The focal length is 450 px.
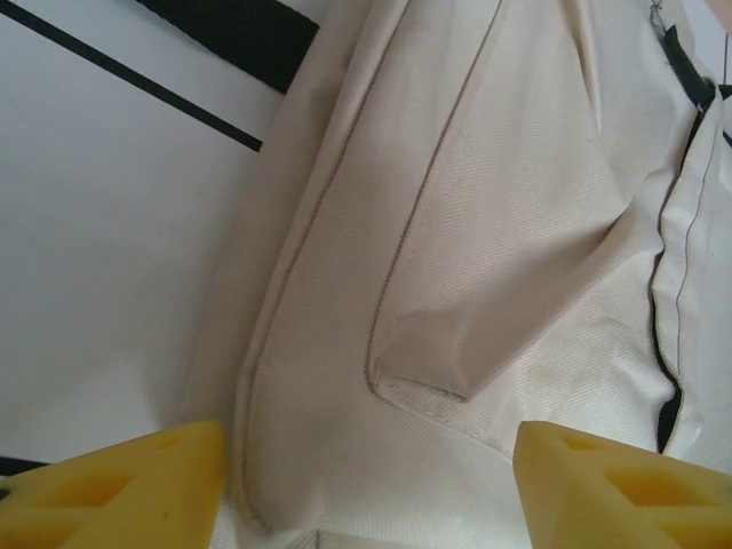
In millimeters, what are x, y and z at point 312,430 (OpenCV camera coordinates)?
(-11, 34, 100)

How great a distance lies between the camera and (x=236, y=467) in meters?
0.09

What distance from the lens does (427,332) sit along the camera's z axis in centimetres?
12.5

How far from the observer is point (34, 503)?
0.06m

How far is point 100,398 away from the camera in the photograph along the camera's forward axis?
0.11 m

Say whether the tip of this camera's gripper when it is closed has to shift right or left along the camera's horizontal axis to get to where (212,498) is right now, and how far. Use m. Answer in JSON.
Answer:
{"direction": "left", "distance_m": 0.031}

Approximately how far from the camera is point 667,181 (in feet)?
0.77

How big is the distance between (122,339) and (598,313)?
17.3 cm

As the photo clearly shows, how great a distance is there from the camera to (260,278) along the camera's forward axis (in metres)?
0.12

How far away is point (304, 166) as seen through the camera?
5.02 inches

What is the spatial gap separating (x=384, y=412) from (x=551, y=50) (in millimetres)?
164

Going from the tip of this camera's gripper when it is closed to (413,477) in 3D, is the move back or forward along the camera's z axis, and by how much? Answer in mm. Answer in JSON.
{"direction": "forward", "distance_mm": 20}

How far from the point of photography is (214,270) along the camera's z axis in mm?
128

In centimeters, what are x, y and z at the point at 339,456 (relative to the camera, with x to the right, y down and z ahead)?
(-0.6, 4.1, 10.2)

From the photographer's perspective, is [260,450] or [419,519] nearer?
[260,450]

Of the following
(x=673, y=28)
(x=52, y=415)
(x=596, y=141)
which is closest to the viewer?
(x=52, y=415)

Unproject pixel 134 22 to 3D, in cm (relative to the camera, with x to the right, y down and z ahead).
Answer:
(-6.4, -7.1, 12.4)

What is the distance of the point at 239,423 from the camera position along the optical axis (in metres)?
0.10

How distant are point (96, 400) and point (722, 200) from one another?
0.33 meters

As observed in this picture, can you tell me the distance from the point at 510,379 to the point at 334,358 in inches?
2.95

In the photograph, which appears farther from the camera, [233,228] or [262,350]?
[233,228]

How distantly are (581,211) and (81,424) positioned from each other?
0.596 ft

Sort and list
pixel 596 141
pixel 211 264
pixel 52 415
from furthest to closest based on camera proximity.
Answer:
pixel 596 141, pixel 211 264, pixel 52 415

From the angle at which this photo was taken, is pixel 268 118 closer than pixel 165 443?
No

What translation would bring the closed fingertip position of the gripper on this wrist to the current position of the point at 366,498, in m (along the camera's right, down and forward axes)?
(-0.001, 0.017, 0.011)

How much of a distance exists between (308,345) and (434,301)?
0.04 metres

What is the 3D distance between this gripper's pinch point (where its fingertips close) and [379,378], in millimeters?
20
